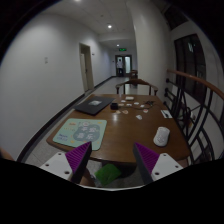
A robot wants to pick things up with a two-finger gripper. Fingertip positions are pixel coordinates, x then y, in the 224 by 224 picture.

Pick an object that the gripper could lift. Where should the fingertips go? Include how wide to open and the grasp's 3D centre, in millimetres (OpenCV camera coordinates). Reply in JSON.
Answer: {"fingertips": [[153, 134], [169, 140]], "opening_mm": 86, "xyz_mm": [223, 116, 335]}

